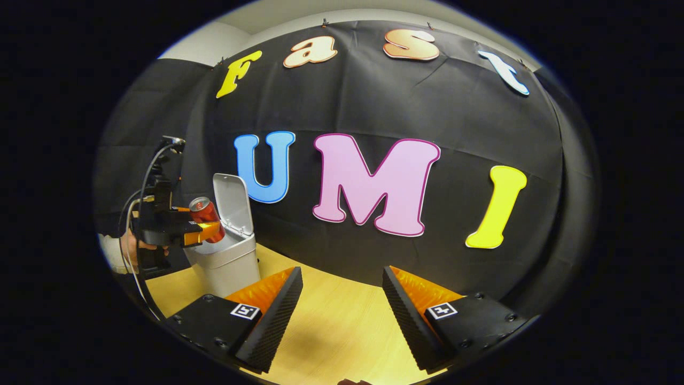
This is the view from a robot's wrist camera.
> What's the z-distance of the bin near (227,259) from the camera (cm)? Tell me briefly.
33.5cm, roughly.
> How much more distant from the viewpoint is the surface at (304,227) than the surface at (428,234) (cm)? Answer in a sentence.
The surface at (304,227) is farther by 17.5cm.
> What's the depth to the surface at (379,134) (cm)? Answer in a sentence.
The depth is 43.5cm.
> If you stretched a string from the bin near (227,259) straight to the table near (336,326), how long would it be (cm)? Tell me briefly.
Estimated: 39.3cm.
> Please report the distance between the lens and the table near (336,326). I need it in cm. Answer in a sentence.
It's about 38.8cm away.
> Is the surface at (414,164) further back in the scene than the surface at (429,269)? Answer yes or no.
No
